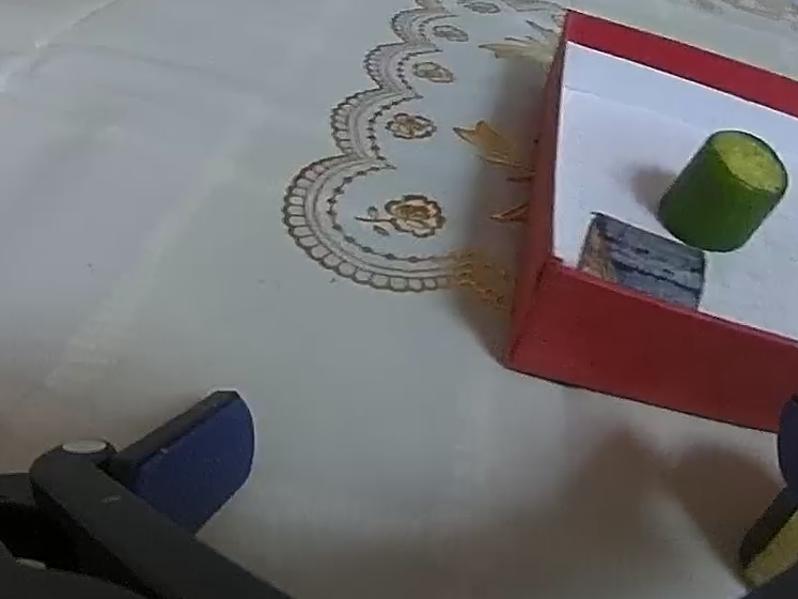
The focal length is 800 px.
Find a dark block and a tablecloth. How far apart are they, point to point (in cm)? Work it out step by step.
Dark block: pixel (644, 261), depth ≈ 18.8 cm
Tablecloth: pixel (59, 127), depth ≈ 22.3 cm
Offset across the image ≈ 18.0 cm
Depth offset = 22.3 − 18.8 = 3.5 cm
Distance = √(offset across the image² + depth offset²) = √(18.0² + 3.5²) = 18.3 cm
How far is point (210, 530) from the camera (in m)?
0.132
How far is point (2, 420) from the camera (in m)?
0.134
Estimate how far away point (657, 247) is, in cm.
19.2
